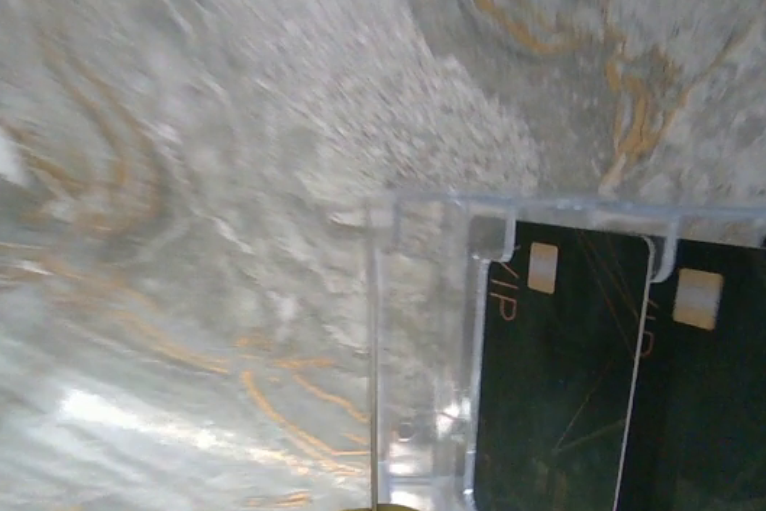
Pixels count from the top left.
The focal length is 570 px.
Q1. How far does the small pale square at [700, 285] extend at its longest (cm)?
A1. 1.1cm

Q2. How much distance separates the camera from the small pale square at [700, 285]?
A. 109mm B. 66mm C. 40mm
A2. A

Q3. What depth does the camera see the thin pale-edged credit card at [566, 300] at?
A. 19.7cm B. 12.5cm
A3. B

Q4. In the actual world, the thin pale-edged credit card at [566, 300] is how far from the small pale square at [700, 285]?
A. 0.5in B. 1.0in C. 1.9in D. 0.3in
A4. B

